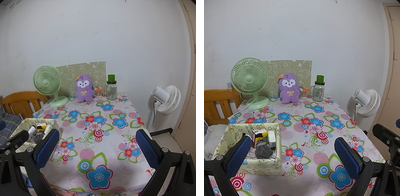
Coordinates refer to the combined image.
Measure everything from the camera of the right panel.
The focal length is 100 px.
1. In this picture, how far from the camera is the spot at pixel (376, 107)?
70.3 cm
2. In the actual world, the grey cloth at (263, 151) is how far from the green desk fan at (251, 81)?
38.2 cm
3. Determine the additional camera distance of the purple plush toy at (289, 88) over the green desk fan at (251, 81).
18.9 cm
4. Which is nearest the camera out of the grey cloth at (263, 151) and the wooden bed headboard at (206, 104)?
The grey cloth
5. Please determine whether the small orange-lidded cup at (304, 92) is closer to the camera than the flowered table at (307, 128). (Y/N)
N
